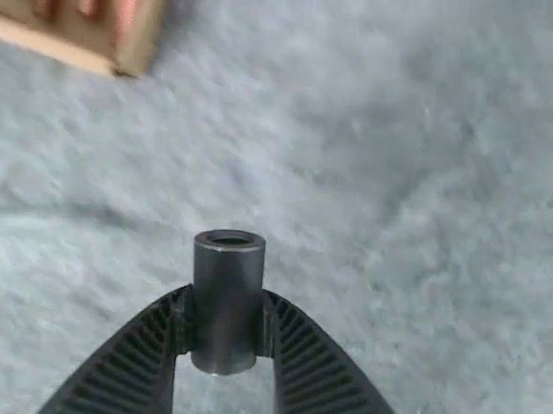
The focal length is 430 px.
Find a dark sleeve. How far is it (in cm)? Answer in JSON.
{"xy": [228, 279], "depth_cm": 11.1}
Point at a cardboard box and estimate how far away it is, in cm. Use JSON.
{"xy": [135, 42], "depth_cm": 16.5}
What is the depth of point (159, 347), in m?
0.102
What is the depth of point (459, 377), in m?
0.215
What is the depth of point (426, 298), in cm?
20.6
